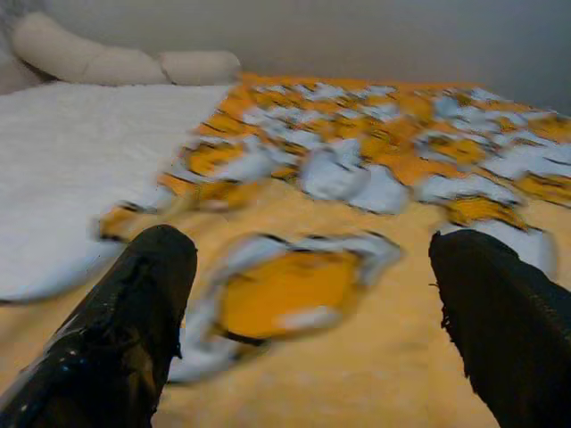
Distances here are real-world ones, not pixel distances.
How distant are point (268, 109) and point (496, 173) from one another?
22.23 inches

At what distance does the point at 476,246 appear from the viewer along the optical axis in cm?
8.6

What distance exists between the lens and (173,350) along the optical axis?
3.19 inches

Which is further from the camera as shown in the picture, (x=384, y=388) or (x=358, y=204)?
(x=358, y=204)

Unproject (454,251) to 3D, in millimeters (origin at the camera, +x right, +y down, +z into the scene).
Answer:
(44, 9, 94)

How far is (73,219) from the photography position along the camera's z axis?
19.21 inches

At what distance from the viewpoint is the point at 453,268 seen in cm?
9.3

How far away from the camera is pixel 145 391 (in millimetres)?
69

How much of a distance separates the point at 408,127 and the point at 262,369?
25.52 inches

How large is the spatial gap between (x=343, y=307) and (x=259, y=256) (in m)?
0.105

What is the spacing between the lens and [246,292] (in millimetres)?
343

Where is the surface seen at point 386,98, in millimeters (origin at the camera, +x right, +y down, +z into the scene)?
(304, -341, 1067)

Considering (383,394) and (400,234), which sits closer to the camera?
(383,394)

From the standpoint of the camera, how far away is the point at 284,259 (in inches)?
15.05

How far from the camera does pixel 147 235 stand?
0.304 feet

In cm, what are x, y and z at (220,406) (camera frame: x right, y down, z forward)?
(-4.7, 14.4, 27.5)

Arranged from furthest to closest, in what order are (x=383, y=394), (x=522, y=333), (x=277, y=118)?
(x=277, y=118) > (x=383, y=394) > (x=522, y=333)

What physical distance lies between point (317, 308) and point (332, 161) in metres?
0.315

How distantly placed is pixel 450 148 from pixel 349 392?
0.569m

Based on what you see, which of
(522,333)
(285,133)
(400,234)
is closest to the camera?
(522,333)

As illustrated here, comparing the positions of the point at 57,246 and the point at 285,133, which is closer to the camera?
the point at 57,246

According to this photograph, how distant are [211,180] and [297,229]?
14.6cm

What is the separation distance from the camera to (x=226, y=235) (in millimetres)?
410
